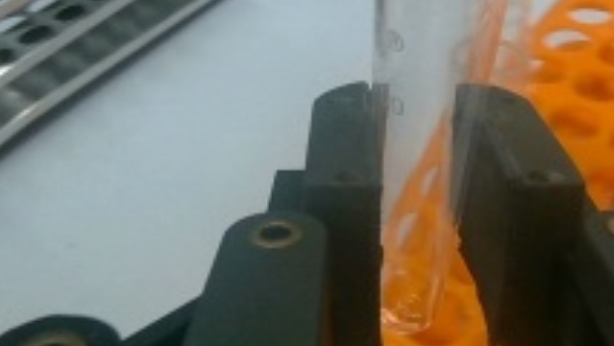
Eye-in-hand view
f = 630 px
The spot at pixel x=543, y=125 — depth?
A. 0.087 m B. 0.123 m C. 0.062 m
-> A
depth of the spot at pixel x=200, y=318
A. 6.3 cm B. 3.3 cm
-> A
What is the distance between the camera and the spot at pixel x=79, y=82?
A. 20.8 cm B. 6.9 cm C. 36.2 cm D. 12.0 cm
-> C
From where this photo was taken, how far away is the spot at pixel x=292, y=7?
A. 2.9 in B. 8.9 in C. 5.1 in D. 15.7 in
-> D
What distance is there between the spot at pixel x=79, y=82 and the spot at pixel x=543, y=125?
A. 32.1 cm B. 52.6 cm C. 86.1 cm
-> A
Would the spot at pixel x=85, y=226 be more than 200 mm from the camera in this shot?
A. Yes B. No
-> A
